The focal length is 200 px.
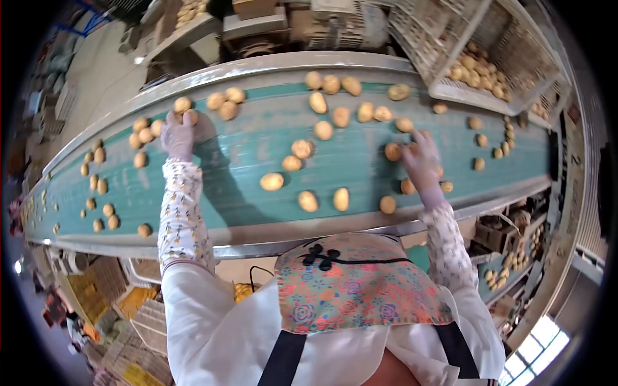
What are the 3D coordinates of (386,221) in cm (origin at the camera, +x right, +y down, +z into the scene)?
(21.4, 7.9, 52.4)

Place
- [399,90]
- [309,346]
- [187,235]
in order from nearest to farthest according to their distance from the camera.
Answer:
1. [309,346]
2. [187,235]
3. [399,90]

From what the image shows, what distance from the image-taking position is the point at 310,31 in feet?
1.091

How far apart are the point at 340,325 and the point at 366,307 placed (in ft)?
0.122

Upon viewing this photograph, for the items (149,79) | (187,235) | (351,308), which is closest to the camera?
(351,308)

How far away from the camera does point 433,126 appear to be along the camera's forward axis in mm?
507

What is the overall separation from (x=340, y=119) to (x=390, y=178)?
0.215 meters

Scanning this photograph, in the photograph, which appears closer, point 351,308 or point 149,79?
point 351,308

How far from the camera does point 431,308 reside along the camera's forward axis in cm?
18.8

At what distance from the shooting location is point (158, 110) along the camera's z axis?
39.9 centimetres

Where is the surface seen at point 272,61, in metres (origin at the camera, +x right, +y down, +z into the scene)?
(-0.086, -0.304, 0.382)

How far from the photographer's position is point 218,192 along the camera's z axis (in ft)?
1.585

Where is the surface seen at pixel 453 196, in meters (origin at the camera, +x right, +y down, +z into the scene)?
(0.499, 0.012, 0.560)

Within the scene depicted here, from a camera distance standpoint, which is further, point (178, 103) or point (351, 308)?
point (178, 103)

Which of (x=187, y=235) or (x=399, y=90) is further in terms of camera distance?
(x=399, y=90)

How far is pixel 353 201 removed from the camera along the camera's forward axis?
0.515 metres

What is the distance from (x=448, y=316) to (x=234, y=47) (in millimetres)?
666

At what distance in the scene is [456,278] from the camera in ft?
0.939

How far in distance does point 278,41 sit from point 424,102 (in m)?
0.448

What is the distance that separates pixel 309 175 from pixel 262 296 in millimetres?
330

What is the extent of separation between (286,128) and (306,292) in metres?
0.375

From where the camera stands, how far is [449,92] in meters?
0.367

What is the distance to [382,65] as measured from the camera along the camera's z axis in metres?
0.411
